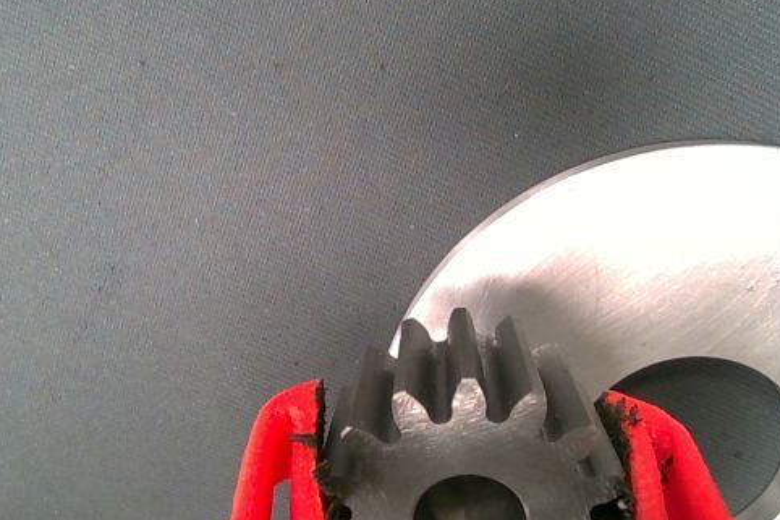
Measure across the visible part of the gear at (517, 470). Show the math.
Real size ≈ 3.6 cm
Endpoints: (333, 487), (619, 462)
Size in the image = √((619 - 333)² + (487 - 462)²) = 287 px
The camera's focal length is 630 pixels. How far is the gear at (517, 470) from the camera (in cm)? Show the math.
Depth = focal length × real size / size in the image = 630 × 3.6 / 287 = 7.9 cm
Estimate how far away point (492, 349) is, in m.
0.095
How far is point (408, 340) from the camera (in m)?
0.092
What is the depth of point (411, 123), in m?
0.129
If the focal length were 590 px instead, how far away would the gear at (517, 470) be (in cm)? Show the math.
Depth = focal length × real size / size in the image = 590 × 3.6 / 287 = 7.4 cm
